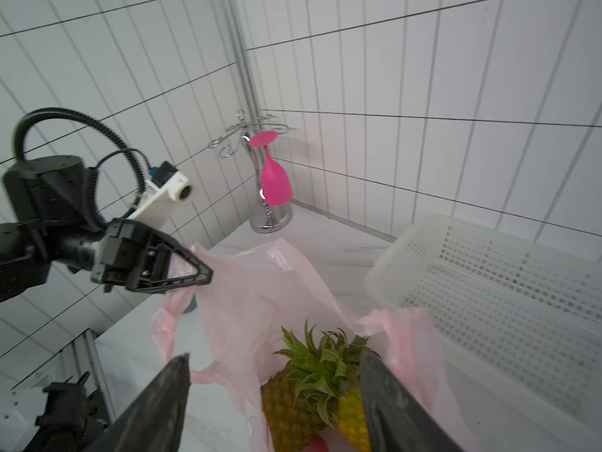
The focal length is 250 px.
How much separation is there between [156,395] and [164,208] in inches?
10.44

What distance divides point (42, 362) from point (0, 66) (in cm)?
62.7

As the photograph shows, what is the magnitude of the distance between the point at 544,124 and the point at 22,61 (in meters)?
0.887

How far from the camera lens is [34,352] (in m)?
0.547

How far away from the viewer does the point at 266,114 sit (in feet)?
2.715

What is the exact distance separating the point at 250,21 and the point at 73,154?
0.548 metres

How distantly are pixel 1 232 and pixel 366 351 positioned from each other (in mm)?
452

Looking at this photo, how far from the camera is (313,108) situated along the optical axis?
69.6cm

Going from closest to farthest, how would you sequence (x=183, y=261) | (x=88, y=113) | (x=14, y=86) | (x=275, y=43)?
(x=183, y=261) → (x=14, y=86) → (x=88, y=113) → (x=275, y=43)

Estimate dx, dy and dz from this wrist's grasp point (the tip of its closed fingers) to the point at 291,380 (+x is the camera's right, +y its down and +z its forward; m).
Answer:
(-0.006, 0.153, 0.265)

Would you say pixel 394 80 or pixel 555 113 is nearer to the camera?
pixel 555 113

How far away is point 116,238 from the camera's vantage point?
0.767ft

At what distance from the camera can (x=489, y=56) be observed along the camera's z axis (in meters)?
0.427

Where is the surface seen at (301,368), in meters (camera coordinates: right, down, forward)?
(-0.002, 0.183, 0.353)

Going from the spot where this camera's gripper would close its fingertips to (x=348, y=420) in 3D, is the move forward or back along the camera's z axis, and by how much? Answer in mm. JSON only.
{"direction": "forward", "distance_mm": 209}

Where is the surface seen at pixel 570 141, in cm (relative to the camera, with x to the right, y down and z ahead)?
(38.9, -11.5, 42.0)

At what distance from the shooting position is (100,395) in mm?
491

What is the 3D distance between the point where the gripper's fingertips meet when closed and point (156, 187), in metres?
0.272

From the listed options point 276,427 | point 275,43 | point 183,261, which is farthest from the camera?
point 275,43

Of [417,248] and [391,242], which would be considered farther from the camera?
[391,242]

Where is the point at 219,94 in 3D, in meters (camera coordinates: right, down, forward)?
(-0.247, -0.367, 0.731)

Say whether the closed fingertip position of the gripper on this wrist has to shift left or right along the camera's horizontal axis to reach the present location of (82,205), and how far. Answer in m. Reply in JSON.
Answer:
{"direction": "left", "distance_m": 0.225}

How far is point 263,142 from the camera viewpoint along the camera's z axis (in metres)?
0.608

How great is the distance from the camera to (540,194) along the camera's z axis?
475 mm

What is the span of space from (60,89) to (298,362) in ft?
2.160

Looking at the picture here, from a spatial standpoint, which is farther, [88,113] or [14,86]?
[88,113]

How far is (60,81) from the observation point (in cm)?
45.4
